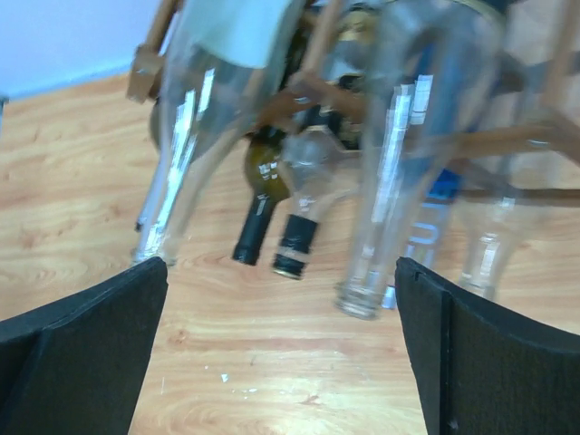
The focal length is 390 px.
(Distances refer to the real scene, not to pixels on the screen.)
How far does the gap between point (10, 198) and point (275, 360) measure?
56.6 cm

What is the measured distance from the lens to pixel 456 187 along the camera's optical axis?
0.376 metres

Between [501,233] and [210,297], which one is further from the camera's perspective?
[210,297]

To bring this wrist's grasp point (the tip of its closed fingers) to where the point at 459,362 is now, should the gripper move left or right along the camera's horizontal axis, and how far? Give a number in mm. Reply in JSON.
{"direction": "right", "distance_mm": 43}

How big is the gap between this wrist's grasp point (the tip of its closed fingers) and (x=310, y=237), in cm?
18.4

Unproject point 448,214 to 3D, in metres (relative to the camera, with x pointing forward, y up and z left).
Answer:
(0.423, 0.003, -0.173)

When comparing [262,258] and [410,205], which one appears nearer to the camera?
[410,205]

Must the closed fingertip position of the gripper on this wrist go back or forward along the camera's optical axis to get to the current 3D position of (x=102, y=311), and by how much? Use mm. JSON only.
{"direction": "back", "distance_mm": 49}

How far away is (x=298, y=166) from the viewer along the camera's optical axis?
0.325 meters

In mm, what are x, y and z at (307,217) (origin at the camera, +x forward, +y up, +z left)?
(335, 0, -15)

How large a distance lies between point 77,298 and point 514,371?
100 millimetres

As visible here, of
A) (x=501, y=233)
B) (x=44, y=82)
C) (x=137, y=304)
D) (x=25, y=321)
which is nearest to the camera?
(x=25, y=321)

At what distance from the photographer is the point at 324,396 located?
45.1cm

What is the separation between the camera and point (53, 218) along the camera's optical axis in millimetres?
649

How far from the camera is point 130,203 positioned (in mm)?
602

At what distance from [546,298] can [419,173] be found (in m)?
0.272

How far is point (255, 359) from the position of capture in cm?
48.7

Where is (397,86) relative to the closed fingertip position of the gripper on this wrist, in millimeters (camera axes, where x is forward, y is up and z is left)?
(81, 97, -68)

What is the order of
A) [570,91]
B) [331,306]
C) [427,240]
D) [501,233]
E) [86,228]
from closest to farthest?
1. [570,91]
2. [501,233]
3. [427,240]
4. [331,306]
5. [86,228]

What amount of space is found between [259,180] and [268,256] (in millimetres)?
124

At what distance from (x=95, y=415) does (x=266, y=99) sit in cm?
26.4

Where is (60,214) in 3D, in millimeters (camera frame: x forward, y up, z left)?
(646, 5, 380)

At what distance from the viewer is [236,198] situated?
54.2cm

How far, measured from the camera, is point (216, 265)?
1.742 feet

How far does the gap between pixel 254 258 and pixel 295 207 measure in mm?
109

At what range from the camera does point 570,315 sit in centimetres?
38.6

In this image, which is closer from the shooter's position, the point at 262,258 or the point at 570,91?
the point at 570,91
